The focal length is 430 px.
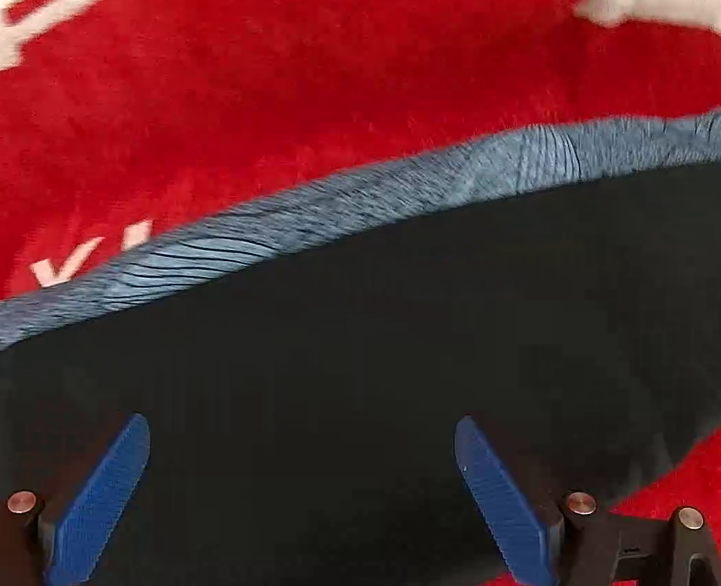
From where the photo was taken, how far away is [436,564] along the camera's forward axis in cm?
14.2

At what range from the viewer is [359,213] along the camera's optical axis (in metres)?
0.196

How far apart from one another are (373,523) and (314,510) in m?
0.024

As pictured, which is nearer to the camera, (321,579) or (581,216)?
(321,579)

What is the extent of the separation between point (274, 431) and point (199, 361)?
0.046m

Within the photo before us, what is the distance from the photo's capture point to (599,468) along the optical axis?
0.154m

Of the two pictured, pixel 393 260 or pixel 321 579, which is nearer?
pixel 321 579

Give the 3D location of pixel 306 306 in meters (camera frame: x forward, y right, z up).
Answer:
(0.182, -0.023, -0.006)

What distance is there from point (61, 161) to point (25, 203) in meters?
0.041

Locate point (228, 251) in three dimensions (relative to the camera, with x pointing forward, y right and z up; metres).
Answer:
(0.190, -0.060, 0.019)

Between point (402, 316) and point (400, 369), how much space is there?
2.2 cm

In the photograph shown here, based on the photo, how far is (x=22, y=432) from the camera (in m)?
0.159

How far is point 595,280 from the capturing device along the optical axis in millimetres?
182

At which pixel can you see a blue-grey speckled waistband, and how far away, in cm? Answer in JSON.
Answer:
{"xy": [297, 233], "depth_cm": 19.3}

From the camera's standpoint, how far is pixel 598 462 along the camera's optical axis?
155 millimetres

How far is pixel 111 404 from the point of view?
0.169 metres

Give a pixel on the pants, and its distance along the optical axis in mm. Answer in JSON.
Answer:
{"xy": [366, 378], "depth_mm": 173}

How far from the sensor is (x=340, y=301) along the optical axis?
183 mm

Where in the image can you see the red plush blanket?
(297, 32)

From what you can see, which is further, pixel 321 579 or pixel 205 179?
pixel 205 179
